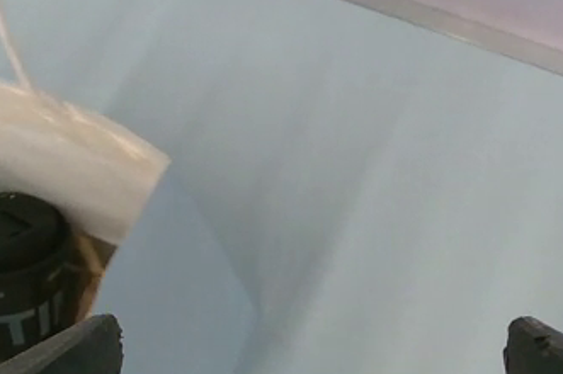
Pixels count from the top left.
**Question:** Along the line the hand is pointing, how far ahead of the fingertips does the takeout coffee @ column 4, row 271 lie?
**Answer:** ~17.6 centimetres

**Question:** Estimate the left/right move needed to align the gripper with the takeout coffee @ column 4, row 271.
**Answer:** 19.8 centimetres to the left

